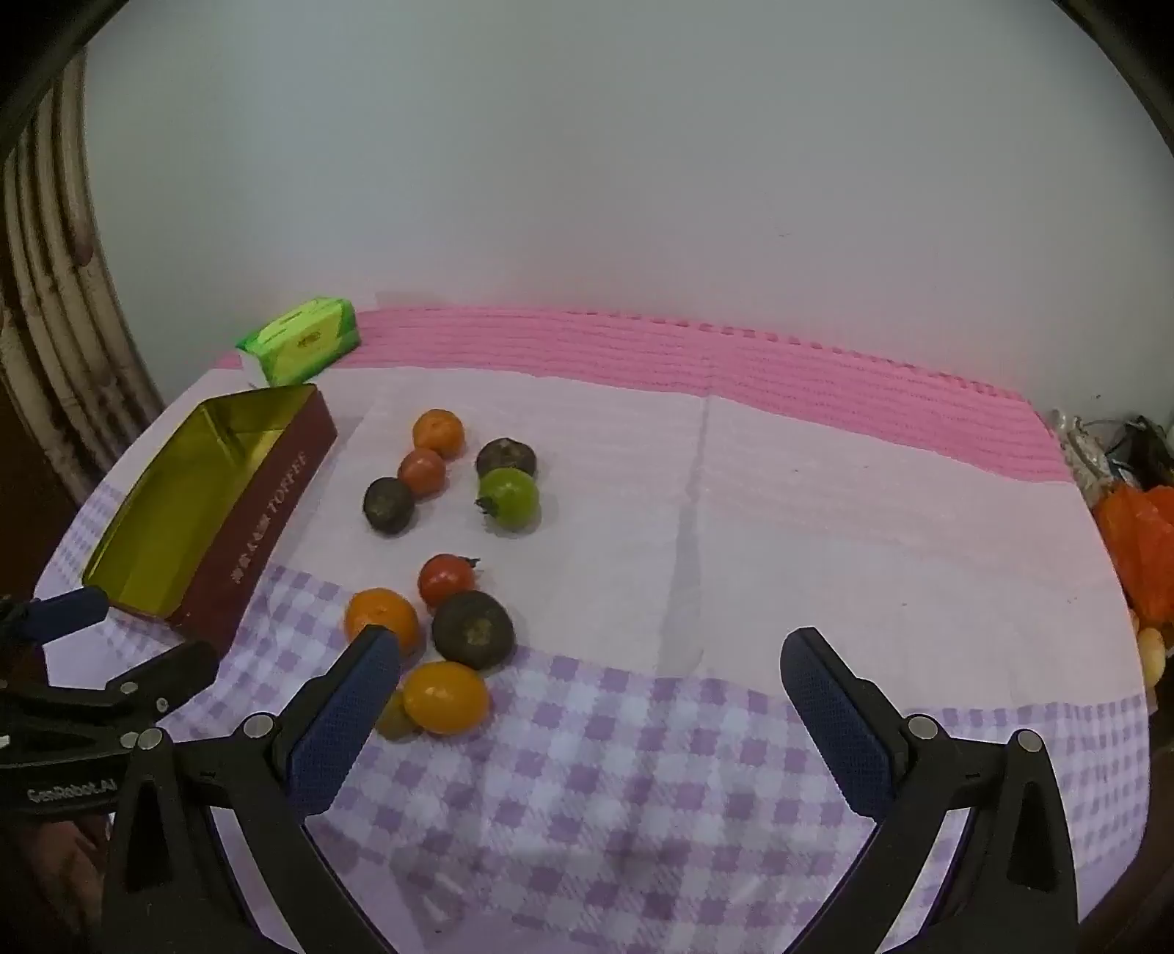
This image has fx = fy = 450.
Prompt: If the robot kept only the right half of the image, would the green tissue pack still be visible?
Options: no | yes
Response: no

Prompt: Reading this photo right to left, which comes first, the green tomato at column 507, row 492 or the green tissue pack?
Options: the green tissue pack | the green tomato
Response: the green tomato

Prompt: If the photo were flipped upside down, which of the green tissue pack or the green tomato at column 507, row 492 would end up nearer the bottom edge?
Options: the green tissue pack | the green tomato
Response: the green tissue pack

Prompt: If an editor dragged the two together until they overlapped, respecting occlusion by depth, which of the dark fruit at column 470, row 624 or the green tissue pack would get covered?
Options: the green tissue pack | the dark fruit
Response: the green tissue pack

Prompt: If the green tissue pack were moved to exactly where the green tomato at column 507, row 492 is, would it look bigger in the photo?
Options: no | yes
Response: yes

